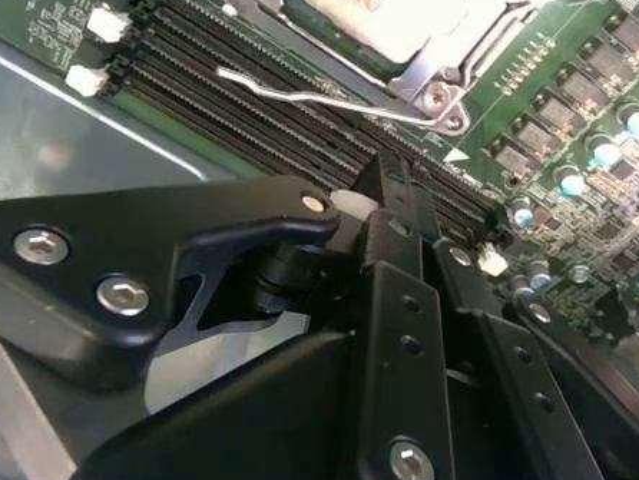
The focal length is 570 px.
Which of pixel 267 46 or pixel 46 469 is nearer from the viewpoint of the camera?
pixel 46 469

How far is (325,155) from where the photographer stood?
198 mm

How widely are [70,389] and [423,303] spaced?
2.09 inches

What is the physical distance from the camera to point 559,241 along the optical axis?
0.694 feet

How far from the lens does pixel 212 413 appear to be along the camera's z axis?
6.6cm

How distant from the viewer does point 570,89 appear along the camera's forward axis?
0.550 feet

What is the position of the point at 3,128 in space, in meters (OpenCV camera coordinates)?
(-0.107, -0.038, 0.197)

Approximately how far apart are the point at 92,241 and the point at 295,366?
0.032 m

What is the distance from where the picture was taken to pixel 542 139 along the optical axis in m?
0.179

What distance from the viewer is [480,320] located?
98 mm

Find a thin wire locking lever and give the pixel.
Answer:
(343,103)

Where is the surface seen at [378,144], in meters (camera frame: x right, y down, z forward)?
(0.020, -0.033, 0.192)

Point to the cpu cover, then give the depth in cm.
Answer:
(472,55), 16.7 cm

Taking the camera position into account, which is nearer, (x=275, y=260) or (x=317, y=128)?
(x=275, y=260)

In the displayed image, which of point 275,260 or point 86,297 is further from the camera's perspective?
point 275,260

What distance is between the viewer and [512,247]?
0.634ft

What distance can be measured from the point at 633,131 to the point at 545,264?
2.53 inches

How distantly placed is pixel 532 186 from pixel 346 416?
15.3 centimetres

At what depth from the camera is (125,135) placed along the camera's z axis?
0.194 meters
